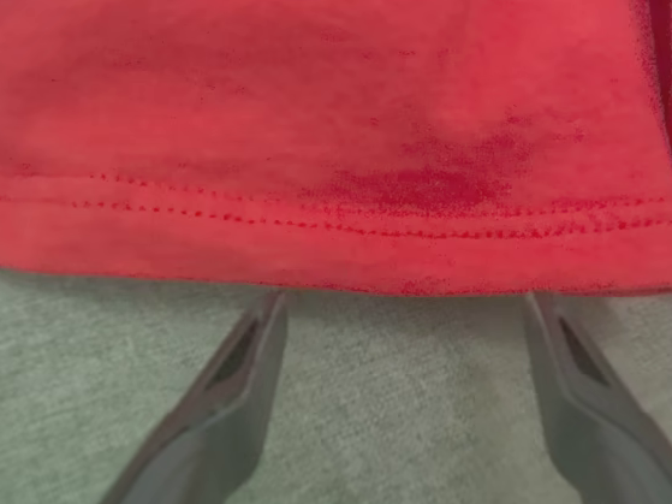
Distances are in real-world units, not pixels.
the point at x=420, y=303–the point at x=368, y=18 distance:
60 millimeters
camera depth of the point at x=267, y=129:
115 millimeters
farther from lens, the point at x=161, y=476 or the point at x=313, y=403:
the point at x=313, y=403
